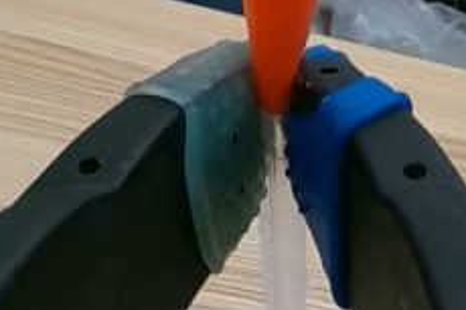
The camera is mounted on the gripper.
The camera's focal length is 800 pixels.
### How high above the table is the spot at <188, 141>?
25.3 cm

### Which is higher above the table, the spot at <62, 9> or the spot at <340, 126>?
The spot at <340, 126>

